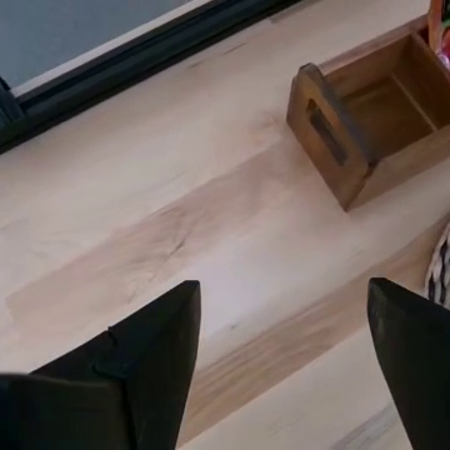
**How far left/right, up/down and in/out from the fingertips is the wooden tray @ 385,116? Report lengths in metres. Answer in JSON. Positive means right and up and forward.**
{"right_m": 0.081, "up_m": 0.033, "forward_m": 0.186}

